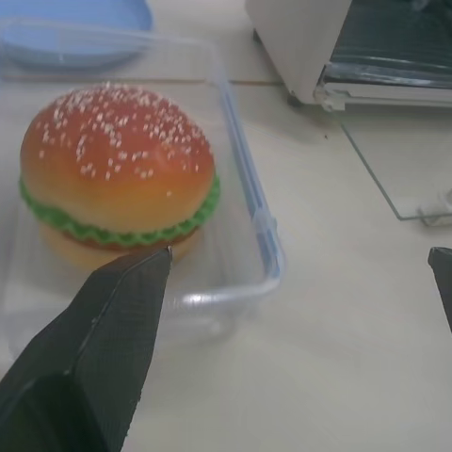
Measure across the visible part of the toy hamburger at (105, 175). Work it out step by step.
Real size ≈ 9.4 cm
Endpoints: (20, 186), (214, 162)
Size in the image = √((214 − 20)² + (186 − 162)²) = 195 px
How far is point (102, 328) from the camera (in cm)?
6.3
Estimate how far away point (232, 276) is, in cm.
20.6
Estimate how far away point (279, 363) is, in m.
0.185
